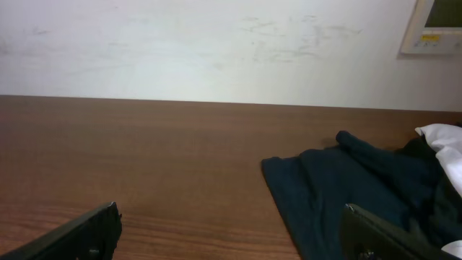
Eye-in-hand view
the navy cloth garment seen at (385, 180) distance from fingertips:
343 mm
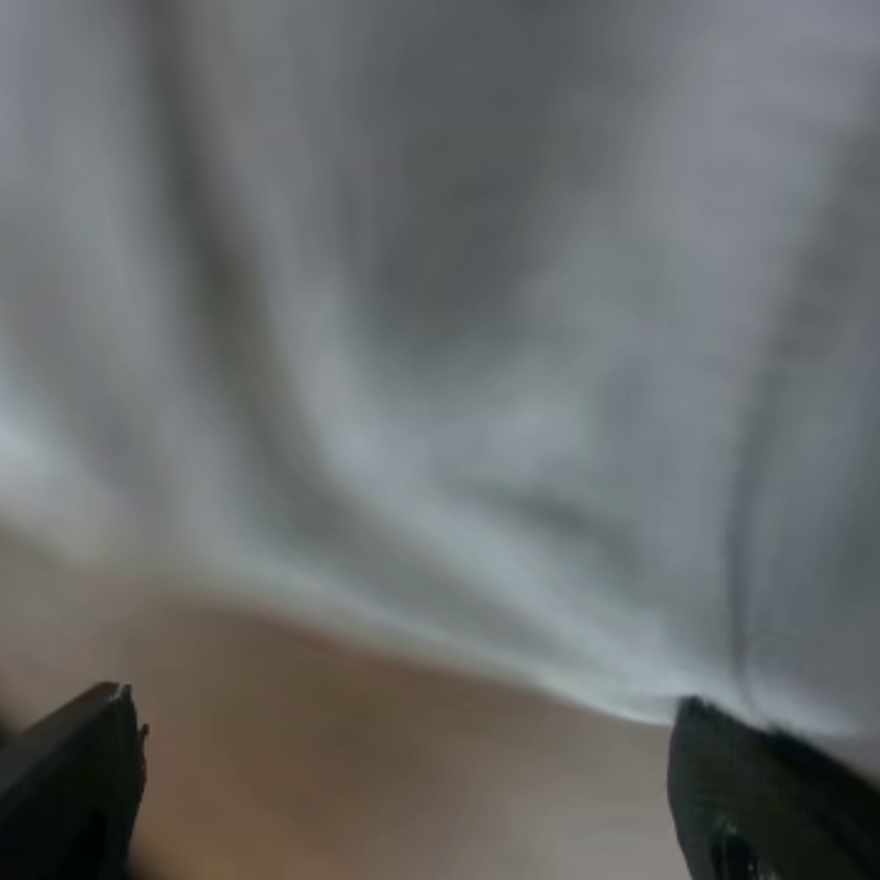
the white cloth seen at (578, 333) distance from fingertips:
51 mm
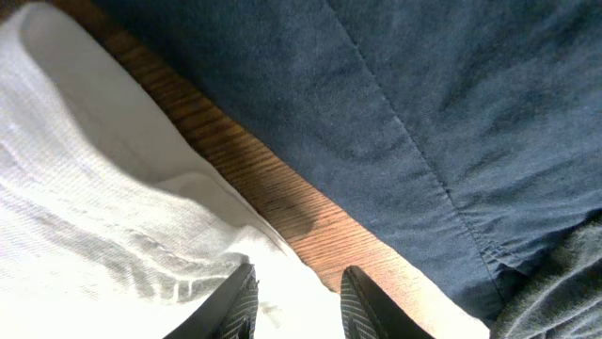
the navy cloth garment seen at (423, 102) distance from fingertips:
64 mm
